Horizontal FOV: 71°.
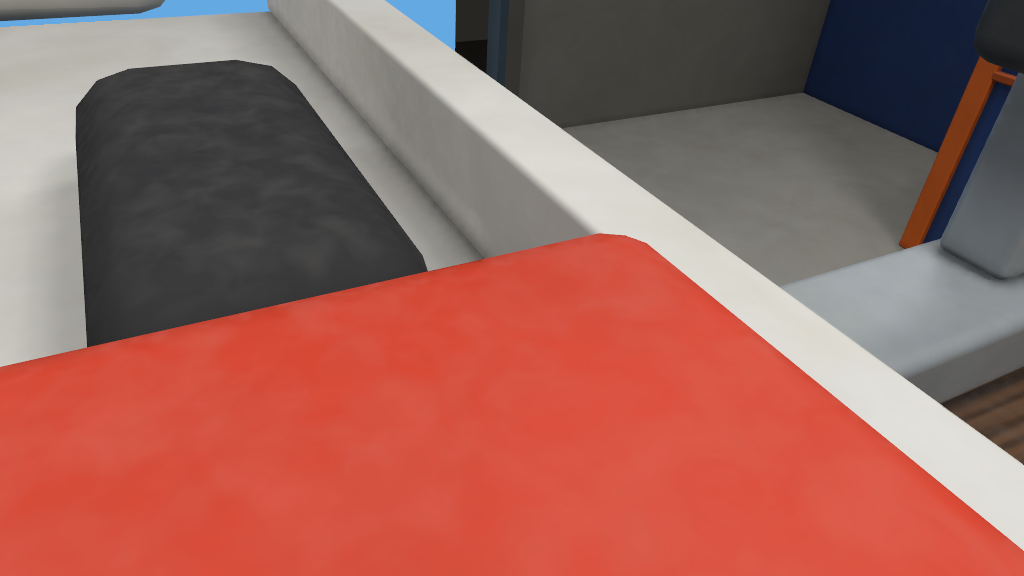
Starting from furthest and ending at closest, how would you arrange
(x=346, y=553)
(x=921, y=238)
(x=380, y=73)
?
1. (x=921, y=238)
2. (x=380, y=73)
3. (x=346, y=553)

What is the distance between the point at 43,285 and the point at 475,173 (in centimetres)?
60.8

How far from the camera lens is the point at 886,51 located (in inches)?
194.78

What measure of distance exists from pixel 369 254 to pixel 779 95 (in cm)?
549.2

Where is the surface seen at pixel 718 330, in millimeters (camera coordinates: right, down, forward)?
(123, 25, 425)

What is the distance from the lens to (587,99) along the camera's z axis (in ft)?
15.447

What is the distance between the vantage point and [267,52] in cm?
183.7

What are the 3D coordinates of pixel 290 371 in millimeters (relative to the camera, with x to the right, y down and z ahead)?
(-116, 44, 374)

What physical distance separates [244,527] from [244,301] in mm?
407

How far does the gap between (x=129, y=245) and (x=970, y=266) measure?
1595 millimetres

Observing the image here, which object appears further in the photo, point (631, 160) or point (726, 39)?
point (726, 39)

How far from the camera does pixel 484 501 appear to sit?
1.026 ft

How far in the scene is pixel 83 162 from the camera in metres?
0.930

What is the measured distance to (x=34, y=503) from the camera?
29.8cm

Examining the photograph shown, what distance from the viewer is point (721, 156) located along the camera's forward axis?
4511 millimetres

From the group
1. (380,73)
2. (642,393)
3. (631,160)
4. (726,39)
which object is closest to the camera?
(642,393)

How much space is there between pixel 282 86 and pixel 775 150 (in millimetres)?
4137

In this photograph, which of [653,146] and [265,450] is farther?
[653,146]

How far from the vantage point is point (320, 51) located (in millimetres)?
1696

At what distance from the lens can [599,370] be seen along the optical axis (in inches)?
15.32

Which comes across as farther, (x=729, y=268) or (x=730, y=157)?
(x=730, y=157)

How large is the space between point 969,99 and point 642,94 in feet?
6.902

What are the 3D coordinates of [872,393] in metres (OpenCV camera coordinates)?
(0.295, 0.086, 0.584)
